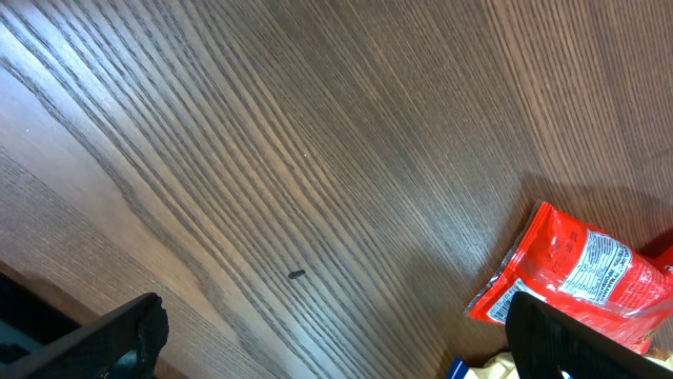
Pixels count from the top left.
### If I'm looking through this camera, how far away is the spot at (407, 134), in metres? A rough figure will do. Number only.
0.21

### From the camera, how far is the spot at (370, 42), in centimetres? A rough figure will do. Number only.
19

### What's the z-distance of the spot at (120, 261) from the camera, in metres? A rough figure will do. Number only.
0.24

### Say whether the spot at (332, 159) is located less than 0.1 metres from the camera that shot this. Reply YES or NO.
NO

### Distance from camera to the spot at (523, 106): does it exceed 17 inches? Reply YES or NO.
NO

